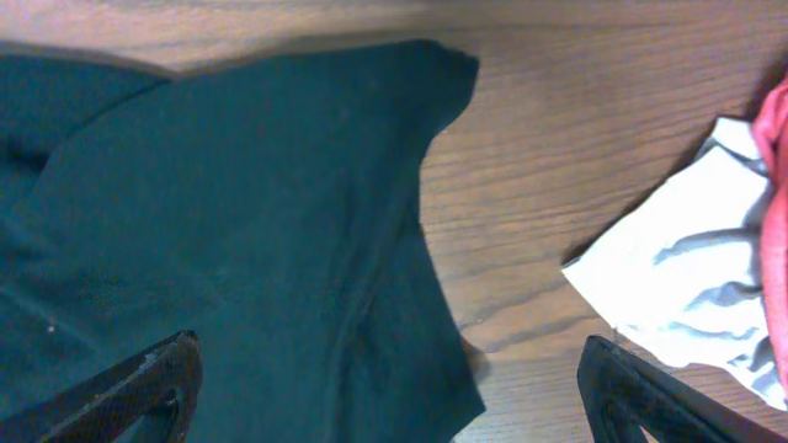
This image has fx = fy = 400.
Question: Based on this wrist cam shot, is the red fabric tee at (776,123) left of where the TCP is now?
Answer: No

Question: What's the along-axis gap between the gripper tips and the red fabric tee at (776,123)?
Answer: Estimated 14.1 cm.

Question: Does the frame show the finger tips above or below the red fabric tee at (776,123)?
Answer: The finger tips appear below the red fabric tee at (776,123) in the frame.

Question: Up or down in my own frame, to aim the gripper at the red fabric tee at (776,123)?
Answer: Move up.

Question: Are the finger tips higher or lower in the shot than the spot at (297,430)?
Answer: In the shot, the finger tips appear higher than the spot at (297,430).

